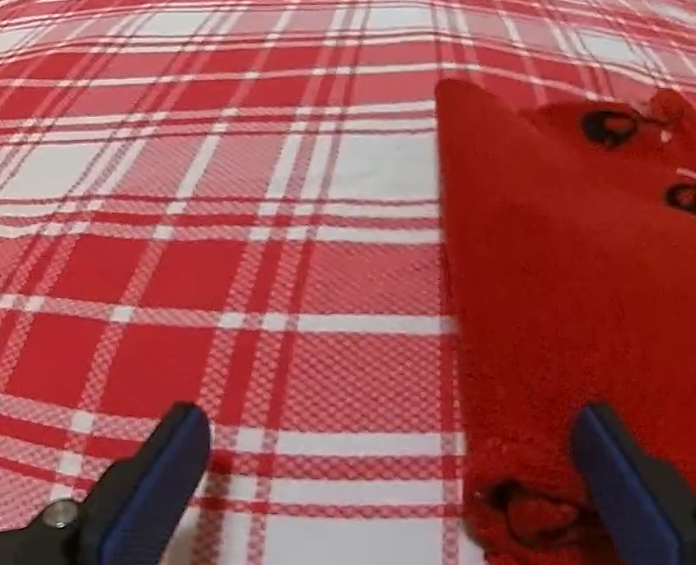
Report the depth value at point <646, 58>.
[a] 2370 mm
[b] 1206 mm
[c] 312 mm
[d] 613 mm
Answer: [c]
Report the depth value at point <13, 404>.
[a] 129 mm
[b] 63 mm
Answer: [a]
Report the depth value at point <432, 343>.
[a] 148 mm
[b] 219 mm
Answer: [a]
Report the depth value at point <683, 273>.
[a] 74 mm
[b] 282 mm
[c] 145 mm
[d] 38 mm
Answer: [c]
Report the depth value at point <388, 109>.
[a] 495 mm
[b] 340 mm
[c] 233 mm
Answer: [c]
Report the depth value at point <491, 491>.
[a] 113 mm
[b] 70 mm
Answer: [a]
